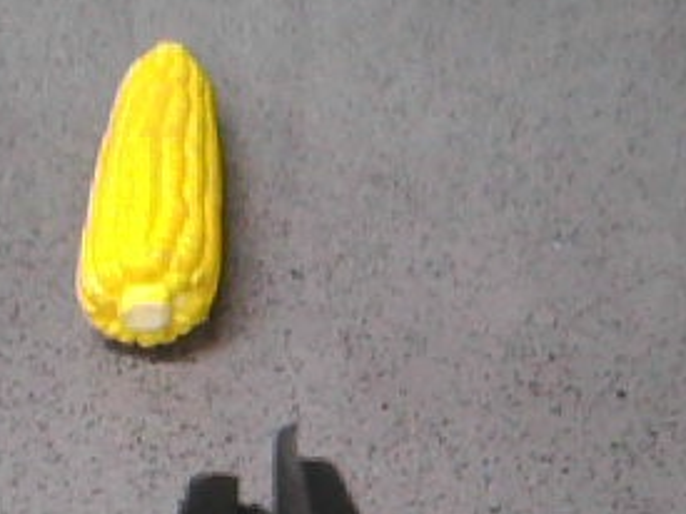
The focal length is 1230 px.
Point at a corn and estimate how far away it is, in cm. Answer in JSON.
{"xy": [148, 245], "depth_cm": 41.5}
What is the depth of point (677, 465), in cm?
40.3
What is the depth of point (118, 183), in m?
0.448
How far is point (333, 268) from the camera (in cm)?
47.6
